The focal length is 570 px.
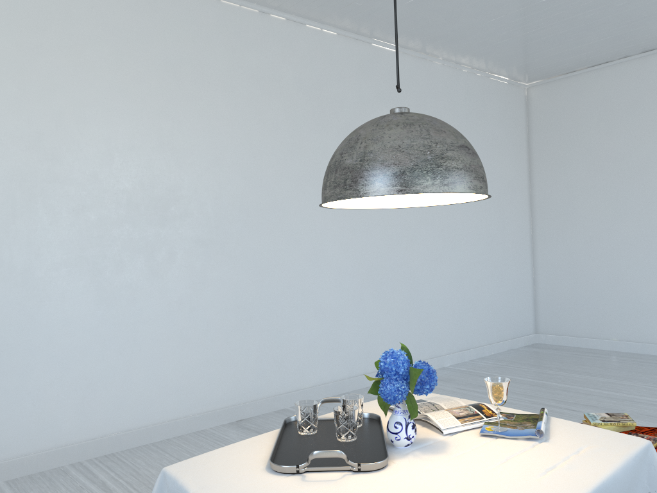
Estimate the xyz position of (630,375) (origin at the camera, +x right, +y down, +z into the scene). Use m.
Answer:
(3.16, 1.24, 5.95)

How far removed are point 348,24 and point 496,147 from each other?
9.64 feet

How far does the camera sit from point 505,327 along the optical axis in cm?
764

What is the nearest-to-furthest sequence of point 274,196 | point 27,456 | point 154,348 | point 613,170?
point 27,456 → point 154,348 → point 274,196 → point 613,170

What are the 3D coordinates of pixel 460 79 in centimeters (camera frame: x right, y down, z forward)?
(165, -222, 710)

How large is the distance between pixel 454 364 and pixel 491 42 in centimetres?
373

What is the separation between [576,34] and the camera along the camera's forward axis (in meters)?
6.20

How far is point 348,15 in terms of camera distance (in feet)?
17.8

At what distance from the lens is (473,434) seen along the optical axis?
7.08ft

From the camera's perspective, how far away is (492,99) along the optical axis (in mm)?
7552

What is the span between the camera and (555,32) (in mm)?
6111

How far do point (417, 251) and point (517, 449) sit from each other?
4603mm

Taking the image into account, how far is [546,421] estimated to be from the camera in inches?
88.9

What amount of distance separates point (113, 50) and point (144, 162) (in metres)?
0.86

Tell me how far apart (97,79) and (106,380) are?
88.0 inches

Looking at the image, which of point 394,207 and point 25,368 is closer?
point 394,207

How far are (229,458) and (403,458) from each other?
0.61 m

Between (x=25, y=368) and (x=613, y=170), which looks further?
(x=613, y=170)

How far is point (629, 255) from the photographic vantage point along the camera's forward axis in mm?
7128

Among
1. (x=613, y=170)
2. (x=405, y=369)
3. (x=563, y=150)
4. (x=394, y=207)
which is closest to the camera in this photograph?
(x=405, y=369)

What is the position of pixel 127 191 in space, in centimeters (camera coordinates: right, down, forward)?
(-153, -50, 435)

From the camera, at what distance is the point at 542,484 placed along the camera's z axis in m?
1.68

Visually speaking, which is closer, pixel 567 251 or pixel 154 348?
pixel 154 348
